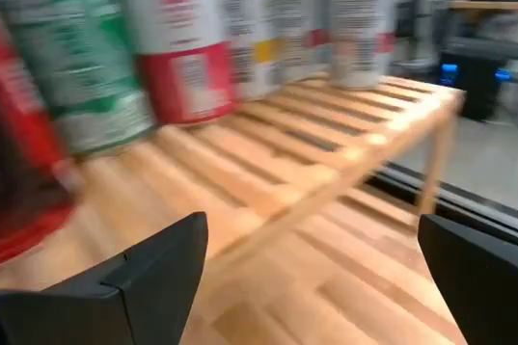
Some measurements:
If a tool sits on the right side of the green can at column 68, row 30 in the camera's view and pushes it sideways, will the green can at column 68, row 30 move away from the gripper?
yes
Horizontally in the camera view, the space between the green can at column 68, row 30 and the red can at column 175, row 23 lies on which side of the red can at column 175, row 23, left or right?
left
